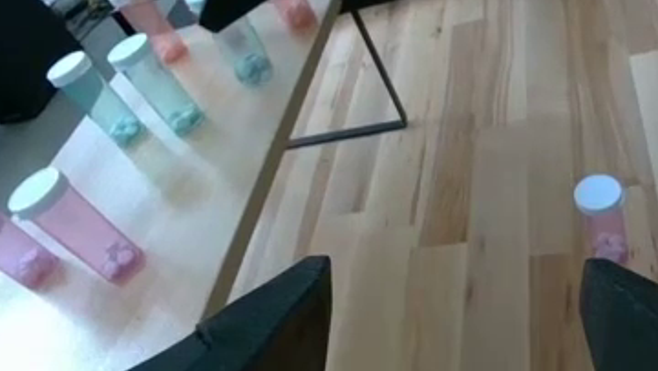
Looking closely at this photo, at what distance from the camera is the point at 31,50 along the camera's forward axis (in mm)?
3309

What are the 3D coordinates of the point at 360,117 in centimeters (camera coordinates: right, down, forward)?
(3.3, -6.7, 58.5)

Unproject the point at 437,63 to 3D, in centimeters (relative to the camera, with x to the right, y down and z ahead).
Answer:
(11.1, -12.4, 59.0)

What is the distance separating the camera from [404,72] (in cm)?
60.6

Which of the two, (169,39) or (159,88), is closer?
(159,88)

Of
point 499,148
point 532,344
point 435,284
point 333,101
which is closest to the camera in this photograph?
point 532,344

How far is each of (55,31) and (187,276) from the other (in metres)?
3.58

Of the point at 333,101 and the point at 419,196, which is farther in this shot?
the point at 333,101

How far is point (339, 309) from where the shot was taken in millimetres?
438

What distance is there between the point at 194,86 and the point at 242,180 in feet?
0.42

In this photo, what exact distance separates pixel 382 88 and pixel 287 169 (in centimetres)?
12.7

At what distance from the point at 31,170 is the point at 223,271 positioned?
282.0 cm

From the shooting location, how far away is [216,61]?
0.45 meters

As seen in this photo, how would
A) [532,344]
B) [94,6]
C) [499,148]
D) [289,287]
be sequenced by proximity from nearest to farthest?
[289,287], [532,344], [499,148], [94,6]

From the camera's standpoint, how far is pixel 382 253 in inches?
17.93

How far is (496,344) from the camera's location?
0.36m

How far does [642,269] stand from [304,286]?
32.5 centimetres

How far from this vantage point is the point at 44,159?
9.308 ft

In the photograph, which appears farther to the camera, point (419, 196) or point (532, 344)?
point (419, 196)

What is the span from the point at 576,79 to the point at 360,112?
0.21 meters

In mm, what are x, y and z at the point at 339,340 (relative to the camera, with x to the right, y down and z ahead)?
(8, 109, 420)

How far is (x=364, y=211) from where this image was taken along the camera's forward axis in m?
0.49

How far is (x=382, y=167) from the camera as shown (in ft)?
1.71
